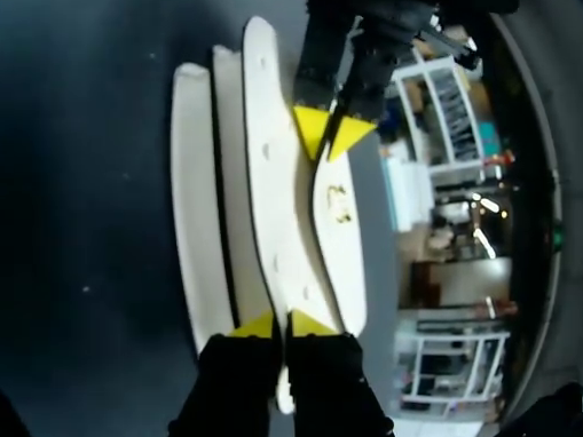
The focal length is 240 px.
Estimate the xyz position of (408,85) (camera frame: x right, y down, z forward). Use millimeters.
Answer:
(1365, -1536, 2276)

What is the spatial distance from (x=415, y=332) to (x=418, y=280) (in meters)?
1.662

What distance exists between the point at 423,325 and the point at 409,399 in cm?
153.3

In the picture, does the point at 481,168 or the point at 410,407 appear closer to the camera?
the point at 481,168

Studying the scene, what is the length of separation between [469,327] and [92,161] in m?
3.399

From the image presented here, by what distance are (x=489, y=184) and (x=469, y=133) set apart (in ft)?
2.875

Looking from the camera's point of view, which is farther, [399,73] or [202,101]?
[399,73]

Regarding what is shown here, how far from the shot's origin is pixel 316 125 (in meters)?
0.132

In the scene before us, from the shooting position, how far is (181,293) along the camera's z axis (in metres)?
0.119

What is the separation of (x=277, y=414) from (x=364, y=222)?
0.278m

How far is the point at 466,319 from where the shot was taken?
223.0cm

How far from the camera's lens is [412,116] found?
2.295 m

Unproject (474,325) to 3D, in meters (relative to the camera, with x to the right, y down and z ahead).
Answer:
(2.251, 1.294, 2.129)

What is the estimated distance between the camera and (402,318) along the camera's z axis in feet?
9.695

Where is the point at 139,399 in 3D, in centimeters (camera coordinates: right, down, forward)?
(-7.7, 9.4, 8.0)

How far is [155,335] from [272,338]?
0.218ft

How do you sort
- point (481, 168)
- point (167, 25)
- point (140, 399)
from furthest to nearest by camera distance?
1. point (481, 168)
2. point (167, 25)
3. point (140, 399)

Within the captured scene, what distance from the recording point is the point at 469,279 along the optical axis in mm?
3453

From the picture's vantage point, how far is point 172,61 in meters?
0.118

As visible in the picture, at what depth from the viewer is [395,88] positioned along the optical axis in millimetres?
2446

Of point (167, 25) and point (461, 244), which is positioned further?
point (461, 244)

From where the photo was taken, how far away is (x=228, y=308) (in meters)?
0.129

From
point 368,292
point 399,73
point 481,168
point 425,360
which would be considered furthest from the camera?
point 425,360
